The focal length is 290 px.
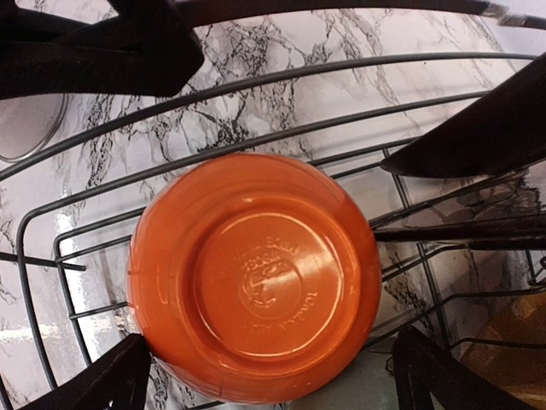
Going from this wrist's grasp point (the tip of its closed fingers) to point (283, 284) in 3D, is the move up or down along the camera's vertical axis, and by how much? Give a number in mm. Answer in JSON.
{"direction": "up", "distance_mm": 27}

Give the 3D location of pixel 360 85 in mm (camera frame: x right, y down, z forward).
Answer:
(66, -82, 188)

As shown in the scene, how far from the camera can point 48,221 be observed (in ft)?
0.49

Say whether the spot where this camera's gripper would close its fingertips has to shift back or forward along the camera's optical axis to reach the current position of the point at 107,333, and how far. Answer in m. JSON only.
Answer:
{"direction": "forward", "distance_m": 0.045}

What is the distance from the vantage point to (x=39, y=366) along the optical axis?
0.417ft

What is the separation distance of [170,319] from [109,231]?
97 millimetres

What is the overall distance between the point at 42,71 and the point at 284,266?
3.18 inches

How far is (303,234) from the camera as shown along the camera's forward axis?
8.7 cm

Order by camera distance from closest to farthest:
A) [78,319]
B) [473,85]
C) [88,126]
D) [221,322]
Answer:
[221,322] < [78,319] < [88,126] < [473,85]

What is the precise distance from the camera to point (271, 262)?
3.33 inches

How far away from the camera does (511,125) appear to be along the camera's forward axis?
71 millimetres

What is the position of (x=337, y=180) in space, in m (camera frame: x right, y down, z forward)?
(0.042, -0.013, 0.170)

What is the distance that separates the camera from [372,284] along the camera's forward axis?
0.299 feet

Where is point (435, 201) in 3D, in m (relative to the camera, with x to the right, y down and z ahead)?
(0.112, -0.001, 0.174)

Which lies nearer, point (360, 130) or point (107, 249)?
point (107, 249)

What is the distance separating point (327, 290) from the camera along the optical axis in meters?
0.08

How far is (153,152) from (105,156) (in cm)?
3.3

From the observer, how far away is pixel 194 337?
7.6 centimetres

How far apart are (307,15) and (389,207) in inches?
6.29

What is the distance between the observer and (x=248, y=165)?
9.4 centimetres

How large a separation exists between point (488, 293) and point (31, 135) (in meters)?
0.34

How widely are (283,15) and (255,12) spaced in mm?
165

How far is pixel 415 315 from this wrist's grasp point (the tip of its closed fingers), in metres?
0.11

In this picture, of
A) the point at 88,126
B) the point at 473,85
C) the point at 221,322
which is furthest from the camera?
the point at 473,85

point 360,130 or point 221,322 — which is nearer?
point 221,322

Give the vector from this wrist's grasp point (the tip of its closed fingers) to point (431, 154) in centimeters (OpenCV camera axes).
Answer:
(6.9, -7.2, 1.8)

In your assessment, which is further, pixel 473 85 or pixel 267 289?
pixel 473 85
